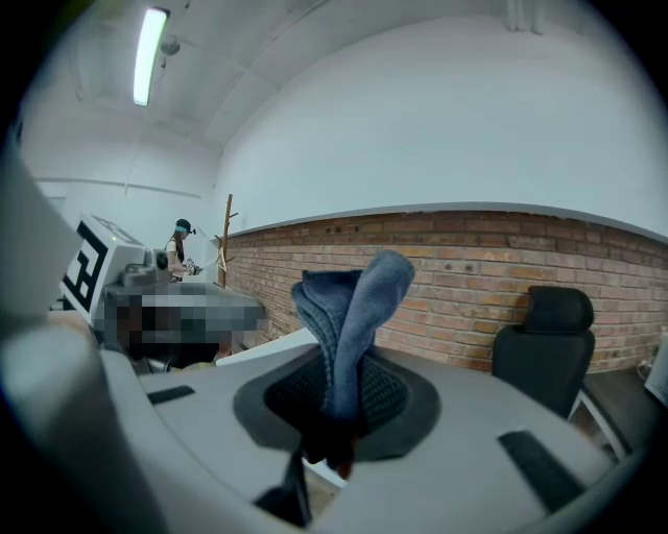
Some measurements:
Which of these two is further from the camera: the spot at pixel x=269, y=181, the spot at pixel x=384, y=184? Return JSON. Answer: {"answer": "spot at pixel x=269, y=181"}
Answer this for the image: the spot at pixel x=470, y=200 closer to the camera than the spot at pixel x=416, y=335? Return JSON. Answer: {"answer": true}
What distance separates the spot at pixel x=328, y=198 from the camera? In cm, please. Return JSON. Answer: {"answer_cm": 76.0}
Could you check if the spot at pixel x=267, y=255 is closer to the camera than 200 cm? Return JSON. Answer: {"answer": true}
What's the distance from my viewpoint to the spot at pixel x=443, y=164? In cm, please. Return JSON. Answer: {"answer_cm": 46.4}
